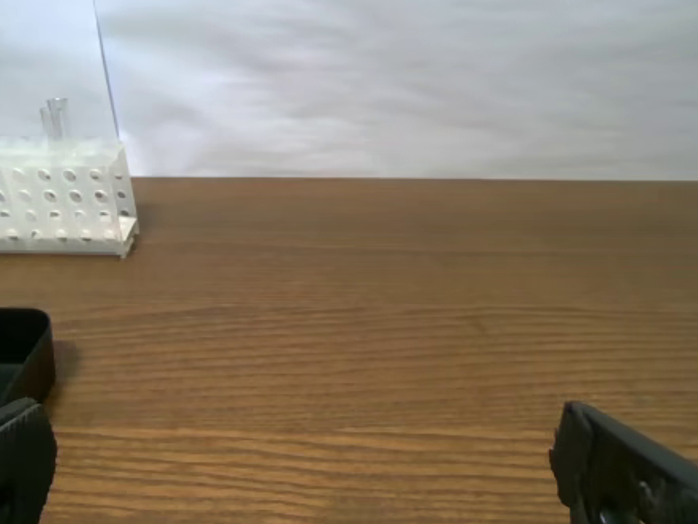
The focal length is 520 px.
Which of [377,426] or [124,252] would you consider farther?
[124,252]

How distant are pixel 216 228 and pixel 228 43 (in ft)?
0.666

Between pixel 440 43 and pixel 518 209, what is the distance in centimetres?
19.6

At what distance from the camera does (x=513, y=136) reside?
62.4cm

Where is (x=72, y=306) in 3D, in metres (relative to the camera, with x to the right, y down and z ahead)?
(-0.220, 0.035, 0.392)

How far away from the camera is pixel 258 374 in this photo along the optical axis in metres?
0.344

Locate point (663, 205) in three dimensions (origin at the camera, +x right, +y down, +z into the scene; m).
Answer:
(0.350, -0.063, 0.612)

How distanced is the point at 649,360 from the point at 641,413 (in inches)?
2.34

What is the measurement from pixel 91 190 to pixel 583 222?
0.484m

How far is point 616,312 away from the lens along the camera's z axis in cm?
43.0

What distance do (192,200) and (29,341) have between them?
10.72 inches

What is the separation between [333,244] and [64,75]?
35.5 cm

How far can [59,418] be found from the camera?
29.8 cm

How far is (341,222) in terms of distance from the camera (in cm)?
53.7

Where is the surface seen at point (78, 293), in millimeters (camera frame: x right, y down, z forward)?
(-223, 26, 407)

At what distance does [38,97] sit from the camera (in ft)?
1.817

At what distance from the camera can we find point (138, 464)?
0.906ft

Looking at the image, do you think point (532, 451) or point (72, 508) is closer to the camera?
point (72, 508)

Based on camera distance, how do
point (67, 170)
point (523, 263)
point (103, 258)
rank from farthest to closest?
point (523, 263), point (103, 258), point (67, 170)

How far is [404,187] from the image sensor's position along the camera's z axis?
0.619m

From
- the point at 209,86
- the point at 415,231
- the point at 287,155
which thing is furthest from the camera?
the point at 287,155

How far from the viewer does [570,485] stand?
95mm

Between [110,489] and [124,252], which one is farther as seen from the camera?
[124,252]
